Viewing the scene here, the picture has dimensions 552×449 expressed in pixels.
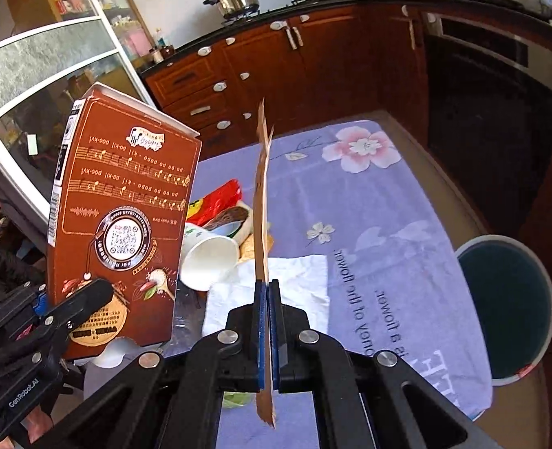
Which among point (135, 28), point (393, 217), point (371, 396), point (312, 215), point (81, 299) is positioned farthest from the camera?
point (135, 28)

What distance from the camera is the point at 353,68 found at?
113.3cm

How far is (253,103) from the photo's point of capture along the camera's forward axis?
127.3 cm

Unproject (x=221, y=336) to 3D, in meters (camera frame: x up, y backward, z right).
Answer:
(-0.038, -0.077, -0.018)

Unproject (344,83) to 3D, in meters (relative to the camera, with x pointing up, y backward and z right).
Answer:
(0.782, -1.201, 0.387)

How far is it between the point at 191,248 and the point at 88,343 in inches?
5.90

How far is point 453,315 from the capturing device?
215 mm

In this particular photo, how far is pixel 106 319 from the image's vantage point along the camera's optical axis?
0.13 meters

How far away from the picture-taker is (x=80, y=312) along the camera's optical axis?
10.5 cm

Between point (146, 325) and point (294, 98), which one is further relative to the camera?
point (294, 98)

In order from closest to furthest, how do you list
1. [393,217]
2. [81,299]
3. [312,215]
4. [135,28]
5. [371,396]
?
[371,396]
[81,299]
[393,217]
[312,215]
[135,28]

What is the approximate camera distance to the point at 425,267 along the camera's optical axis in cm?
26.5

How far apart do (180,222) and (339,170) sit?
0.33 metres

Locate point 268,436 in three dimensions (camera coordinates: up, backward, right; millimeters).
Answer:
(-218, -190, -5)

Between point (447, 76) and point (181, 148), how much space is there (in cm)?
88.9

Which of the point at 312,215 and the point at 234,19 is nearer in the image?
the point at 312,215

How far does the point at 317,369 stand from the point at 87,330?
0.15m

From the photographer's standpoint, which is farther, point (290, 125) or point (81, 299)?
point (290, 125)

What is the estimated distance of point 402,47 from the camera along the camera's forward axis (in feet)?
2.49

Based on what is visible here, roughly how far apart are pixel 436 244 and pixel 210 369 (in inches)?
12.38

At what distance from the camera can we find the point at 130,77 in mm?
1003

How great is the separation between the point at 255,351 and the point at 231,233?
0.29 metres

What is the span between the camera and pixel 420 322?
0.742 feet
